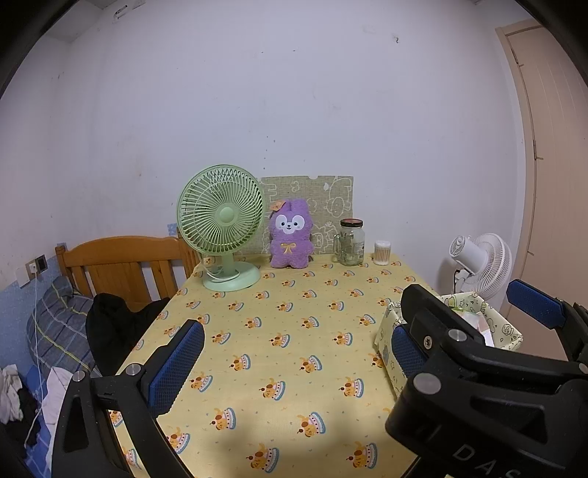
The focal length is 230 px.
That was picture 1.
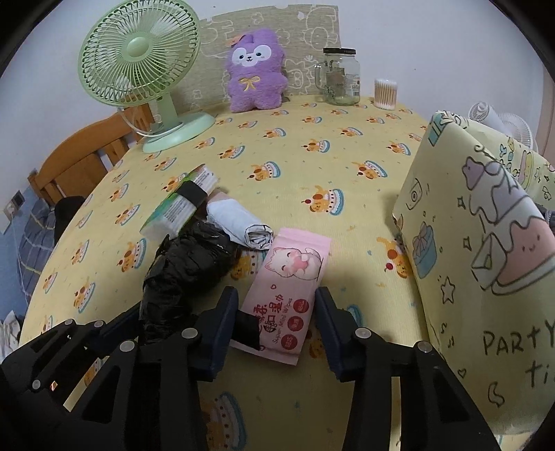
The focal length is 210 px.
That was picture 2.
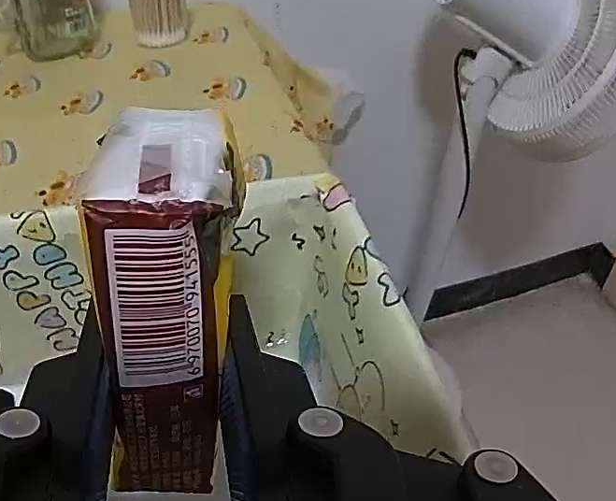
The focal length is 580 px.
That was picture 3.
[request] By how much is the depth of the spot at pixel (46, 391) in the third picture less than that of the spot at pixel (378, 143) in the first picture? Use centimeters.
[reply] 62.0
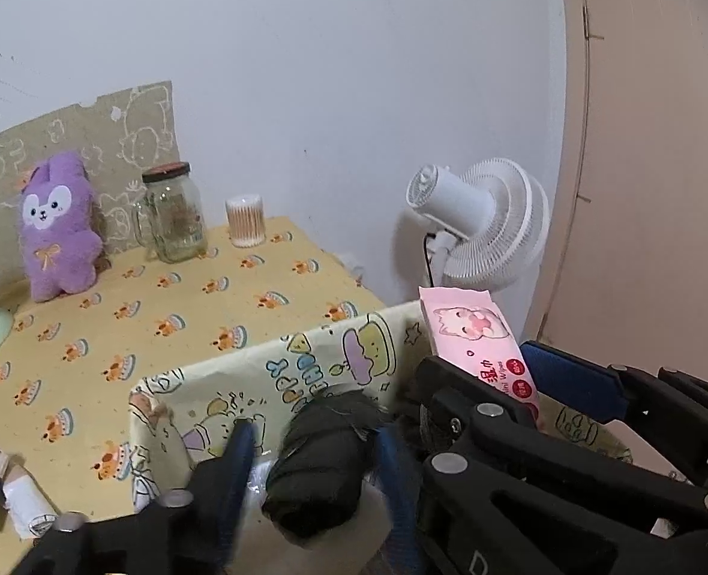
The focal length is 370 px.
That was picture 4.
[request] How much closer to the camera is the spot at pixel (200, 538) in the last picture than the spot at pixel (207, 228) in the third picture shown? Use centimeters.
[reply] 2.6
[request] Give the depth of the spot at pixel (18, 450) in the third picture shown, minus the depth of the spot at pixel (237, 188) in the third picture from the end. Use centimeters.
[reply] -15.0
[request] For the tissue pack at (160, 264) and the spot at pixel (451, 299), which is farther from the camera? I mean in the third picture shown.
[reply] spot at pixel (451, 299)
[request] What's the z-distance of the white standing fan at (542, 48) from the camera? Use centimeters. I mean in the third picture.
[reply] 59.1
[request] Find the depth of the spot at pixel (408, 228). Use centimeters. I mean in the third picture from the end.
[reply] 12.6
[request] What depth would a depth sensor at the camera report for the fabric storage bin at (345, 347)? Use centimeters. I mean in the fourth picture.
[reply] 20.5
